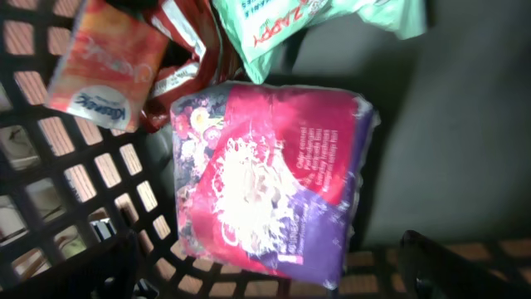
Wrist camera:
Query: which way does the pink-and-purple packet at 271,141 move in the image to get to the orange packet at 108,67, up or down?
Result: up
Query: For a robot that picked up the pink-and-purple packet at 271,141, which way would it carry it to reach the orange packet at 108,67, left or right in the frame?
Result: left
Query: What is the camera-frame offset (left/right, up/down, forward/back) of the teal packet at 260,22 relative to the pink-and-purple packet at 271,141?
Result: left: 6 mm, up: 68 mm and back: 2 mm
